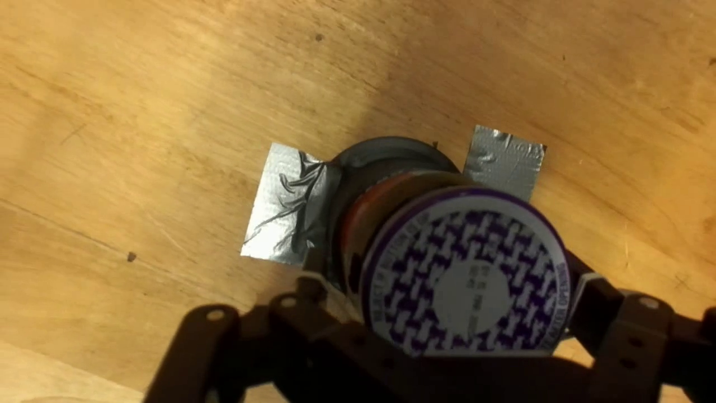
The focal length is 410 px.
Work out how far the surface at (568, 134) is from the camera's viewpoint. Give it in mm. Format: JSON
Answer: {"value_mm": 257}
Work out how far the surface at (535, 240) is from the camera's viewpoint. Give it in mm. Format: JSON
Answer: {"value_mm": 127}
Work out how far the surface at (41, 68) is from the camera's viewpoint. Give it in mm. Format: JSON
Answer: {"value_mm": 222}
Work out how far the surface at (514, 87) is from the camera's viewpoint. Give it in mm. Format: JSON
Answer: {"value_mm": 249}
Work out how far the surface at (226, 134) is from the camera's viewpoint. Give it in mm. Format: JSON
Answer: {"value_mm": 236}
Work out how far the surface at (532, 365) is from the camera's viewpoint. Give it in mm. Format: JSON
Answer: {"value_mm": 92}
